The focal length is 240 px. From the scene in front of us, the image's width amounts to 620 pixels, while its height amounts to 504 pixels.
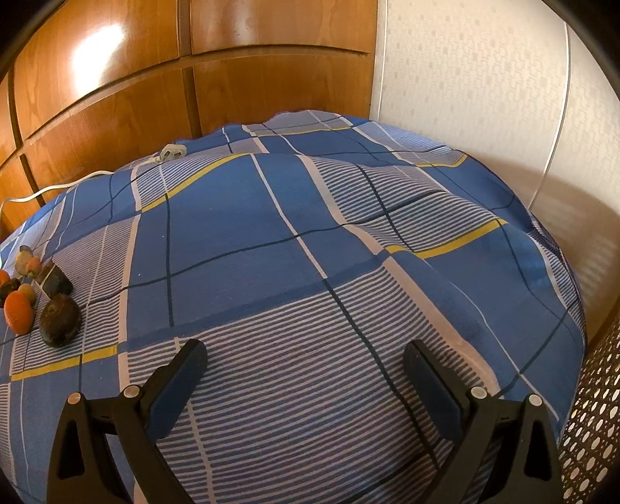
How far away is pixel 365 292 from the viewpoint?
0.133 metres

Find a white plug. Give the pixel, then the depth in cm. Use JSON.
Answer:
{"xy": [171, 152], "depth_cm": 25.8}

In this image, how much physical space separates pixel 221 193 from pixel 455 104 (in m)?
0.407

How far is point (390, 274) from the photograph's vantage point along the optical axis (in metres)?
0.133

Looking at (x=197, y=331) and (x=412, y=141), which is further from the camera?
(x=412, y=141)

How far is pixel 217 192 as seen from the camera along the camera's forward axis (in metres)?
0.196

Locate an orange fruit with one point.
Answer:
(18, 311)

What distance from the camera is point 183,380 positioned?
0.080m

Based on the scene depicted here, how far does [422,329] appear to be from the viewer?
0.352 ft

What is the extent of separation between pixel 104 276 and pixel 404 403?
0.725 feet

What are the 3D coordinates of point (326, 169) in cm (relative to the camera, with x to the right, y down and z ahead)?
(1.8, -8.4, 18.6)

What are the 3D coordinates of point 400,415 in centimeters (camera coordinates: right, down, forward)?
(4.4, 6.6, 8.8)

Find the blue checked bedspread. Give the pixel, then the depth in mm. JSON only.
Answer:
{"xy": [310, 240], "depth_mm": 167}

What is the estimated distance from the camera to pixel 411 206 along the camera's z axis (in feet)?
0.568

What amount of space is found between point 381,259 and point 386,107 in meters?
0.477

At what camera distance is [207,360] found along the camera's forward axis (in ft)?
0.344

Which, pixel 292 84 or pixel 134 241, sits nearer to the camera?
pixel 134 241

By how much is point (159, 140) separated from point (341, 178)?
36.9 centimetres

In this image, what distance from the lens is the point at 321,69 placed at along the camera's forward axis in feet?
1.157

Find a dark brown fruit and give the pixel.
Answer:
(60, 320)

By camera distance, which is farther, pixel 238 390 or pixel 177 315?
pixel 177 315
